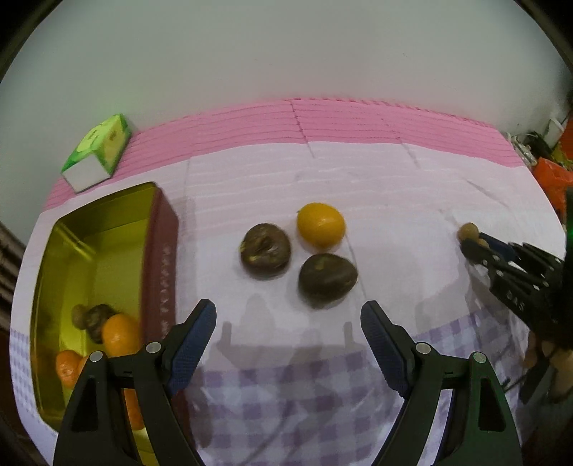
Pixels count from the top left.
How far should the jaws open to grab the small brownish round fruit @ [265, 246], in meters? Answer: 0.039
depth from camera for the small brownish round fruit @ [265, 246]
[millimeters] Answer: 162
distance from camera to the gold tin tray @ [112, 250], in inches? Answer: 7.3
